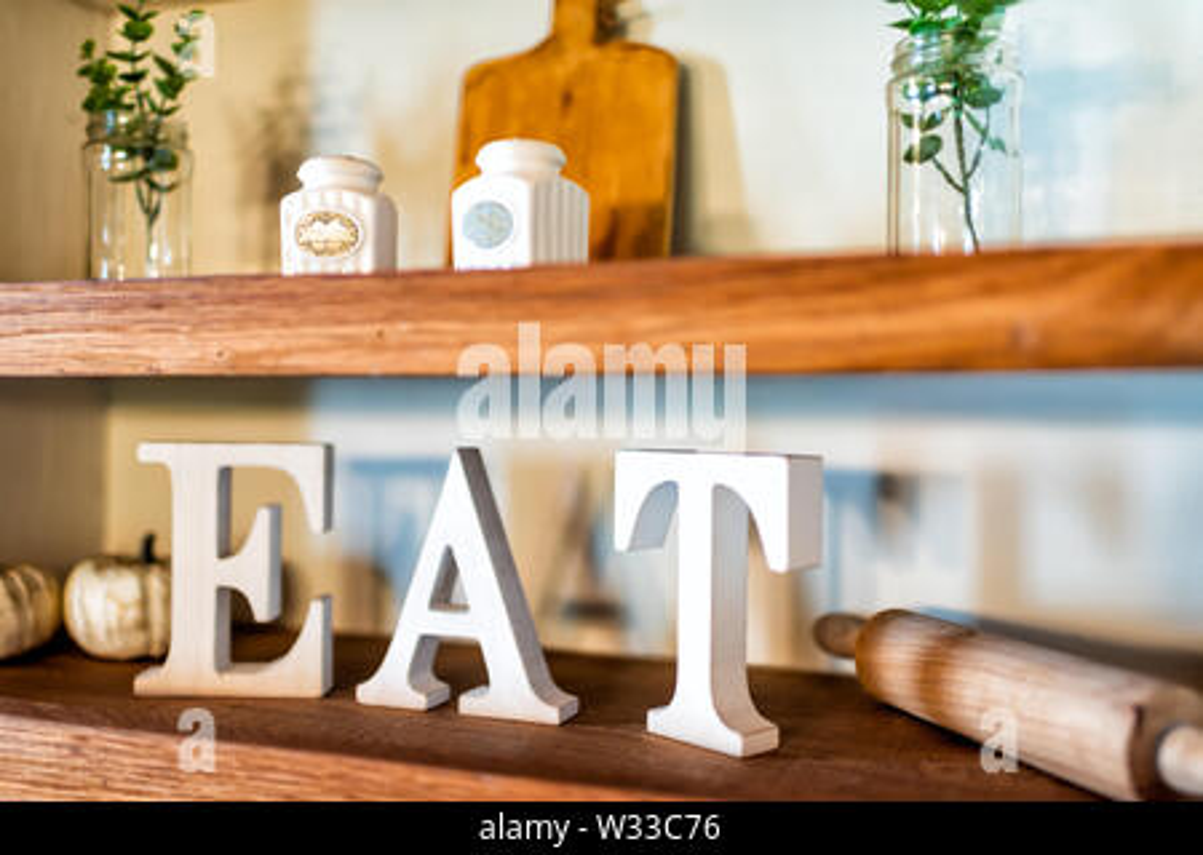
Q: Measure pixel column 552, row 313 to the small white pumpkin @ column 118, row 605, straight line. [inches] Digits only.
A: 15.6
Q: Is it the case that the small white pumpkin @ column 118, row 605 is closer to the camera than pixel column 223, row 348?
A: No.
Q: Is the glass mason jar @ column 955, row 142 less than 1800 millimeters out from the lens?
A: Yes.
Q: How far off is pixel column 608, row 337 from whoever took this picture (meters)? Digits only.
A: 0.723
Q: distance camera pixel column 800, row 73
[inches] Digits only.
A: 36.7
